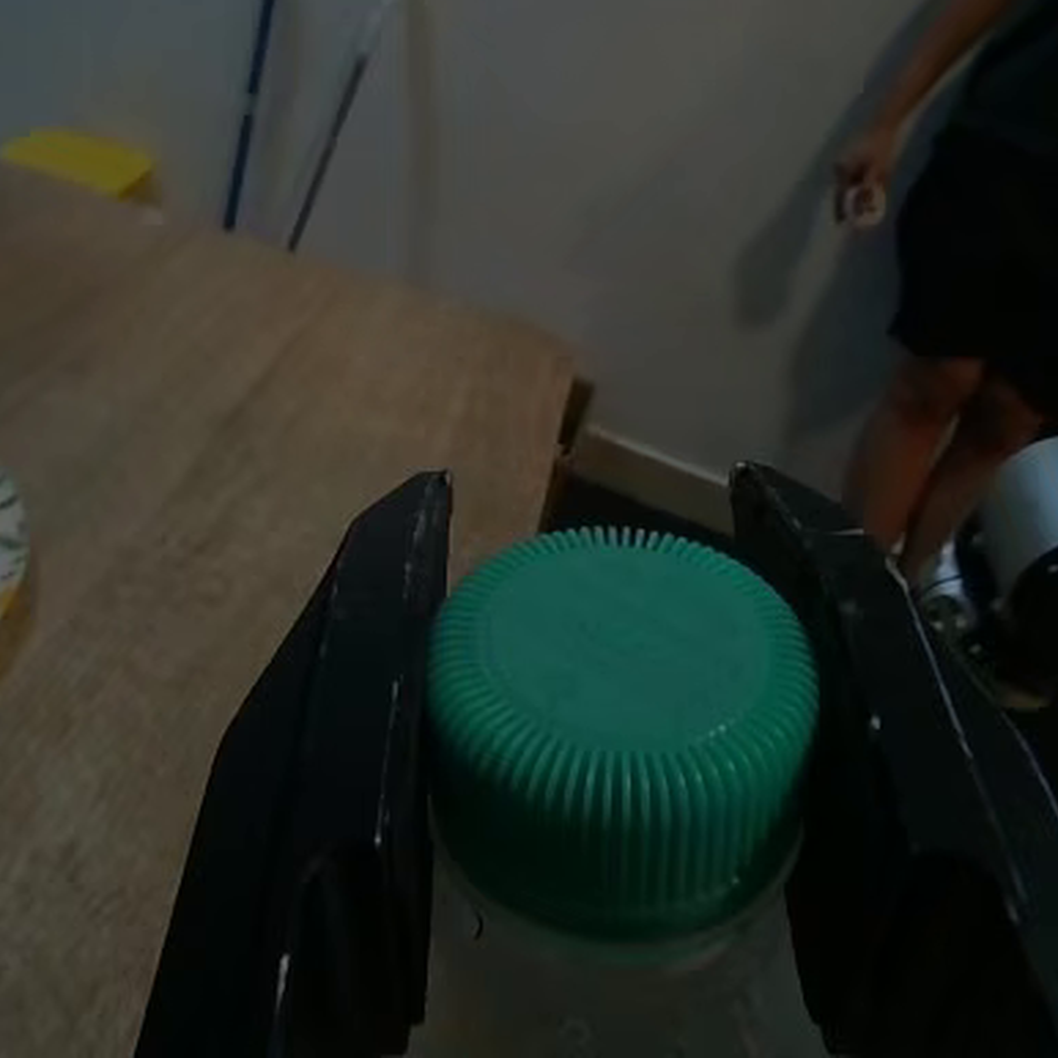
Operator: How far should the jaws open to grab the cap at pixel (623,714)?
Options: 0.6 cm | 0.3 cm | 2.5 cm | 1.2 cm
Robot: 2.5 cm
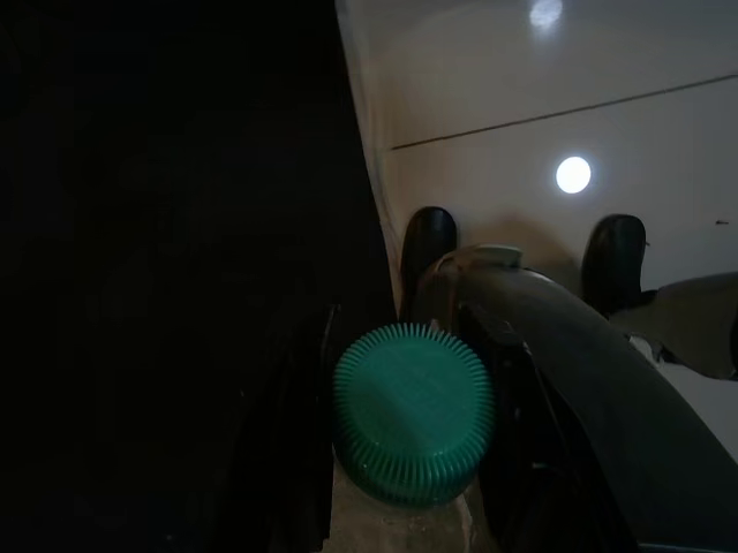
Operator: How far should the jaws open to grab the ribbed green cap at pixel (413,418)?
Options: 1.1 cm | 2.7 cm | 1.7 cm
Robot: 2.7 cm
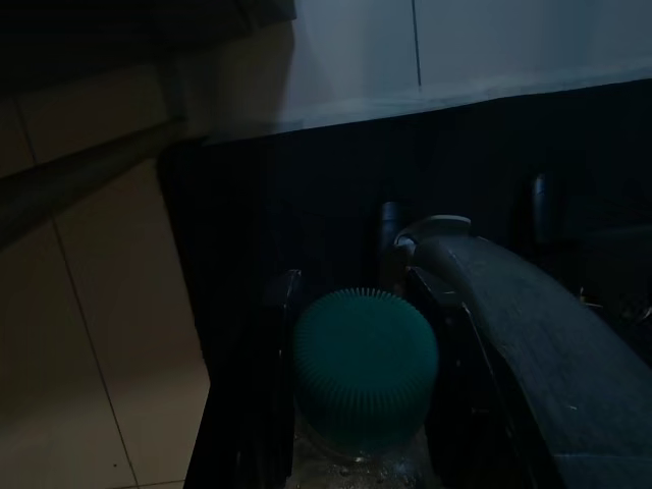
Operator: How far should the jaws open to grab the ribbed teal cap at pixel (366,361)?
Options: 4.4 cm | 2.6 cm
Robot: 2.6 cm
